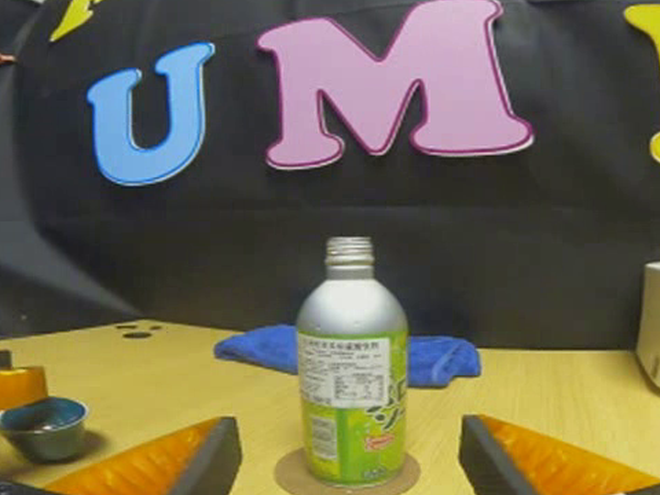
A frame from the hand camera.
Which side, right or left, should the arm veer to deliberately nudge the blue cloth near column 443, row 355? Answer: right
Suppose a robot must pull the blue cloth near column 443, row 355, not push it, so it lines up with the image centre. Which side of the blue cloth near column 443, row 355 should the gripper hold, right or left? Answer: left
